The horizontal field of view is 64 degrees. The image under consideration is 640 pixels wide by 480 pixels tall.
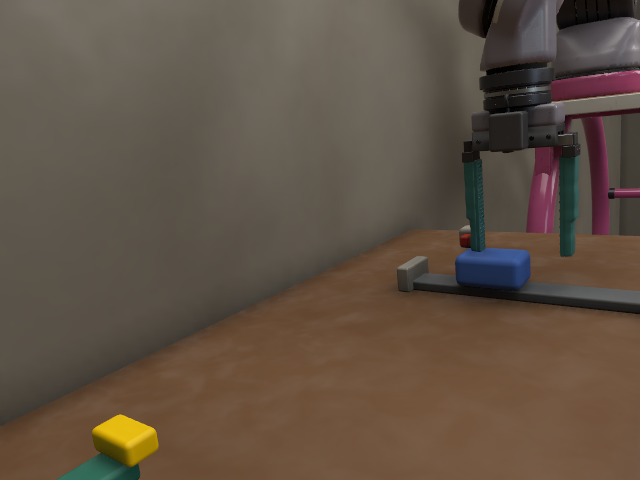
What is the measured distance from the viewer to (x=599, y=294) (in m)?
0.50

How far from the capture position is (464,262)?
55.0cm

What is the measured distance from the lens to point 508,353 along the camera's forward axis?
423 mm

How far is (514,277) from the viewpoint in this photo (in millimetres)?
522

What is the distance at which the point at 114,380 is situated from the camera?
0.45 metres

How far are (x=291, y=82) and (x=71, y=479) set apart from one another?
20.70 inches

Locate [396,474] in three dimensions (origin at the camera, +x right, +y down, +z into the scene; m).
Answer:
(0.044, 0.134, 0.292)

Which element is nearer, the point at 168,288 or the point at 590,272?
the point at 168,288

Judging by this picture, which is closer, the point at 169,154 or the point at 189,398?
the point at 189,398

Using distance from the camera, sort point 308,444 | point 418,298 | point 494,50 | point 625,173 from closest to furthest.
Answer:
point 308,444, point 494,50, point 418,298, point 625,173

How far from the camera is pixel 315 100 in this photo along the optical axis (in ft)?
2.28

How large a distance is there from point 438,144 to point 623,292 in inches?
22.97

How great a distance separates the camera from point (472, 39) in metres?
1.15

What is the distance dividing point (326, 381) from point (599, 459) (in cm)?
19.5

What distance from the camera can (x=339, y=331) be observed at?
50.6cm

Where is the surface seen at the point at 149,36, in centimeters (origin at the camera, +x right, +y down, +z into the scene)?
(-16.1, -19.2, 48.5)

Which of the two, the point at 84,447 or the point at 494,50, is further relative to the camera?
the point at 494,50

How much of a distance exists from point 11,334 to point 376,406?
28.5 centimetres

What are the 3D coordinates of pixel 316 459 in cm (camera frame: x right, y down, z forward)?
(-0.2, 13.4, 31.3)

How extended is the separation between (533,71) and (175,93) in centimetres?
34.3

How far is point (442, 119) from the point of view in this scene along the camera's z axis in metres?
1.03

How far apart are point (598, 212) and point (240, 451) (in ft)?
5.03

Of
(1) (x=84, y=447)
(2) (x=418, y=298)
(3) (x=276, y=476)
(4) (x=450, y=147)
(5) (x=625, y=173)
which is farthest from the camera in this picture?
(5) (x=625, y=173)
